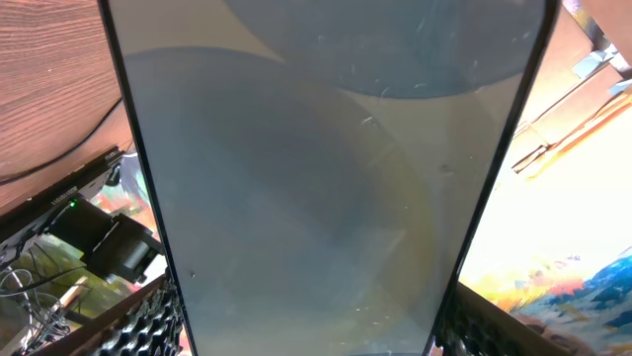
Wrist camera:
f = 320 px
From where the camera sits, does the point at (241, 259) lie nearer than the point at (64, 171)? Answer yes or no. Yes.
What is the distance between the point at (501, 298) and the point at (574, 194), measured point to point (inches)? 20.1 inches.
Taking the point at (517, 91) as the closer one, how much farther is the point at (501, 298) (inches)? 47.1 inches.
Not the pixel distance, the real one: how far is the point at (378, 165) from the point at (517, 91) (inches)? 1.2 inches.
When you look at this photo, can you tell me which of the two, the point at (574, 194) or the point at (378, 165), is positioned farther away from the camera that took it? The point at (574, 194).
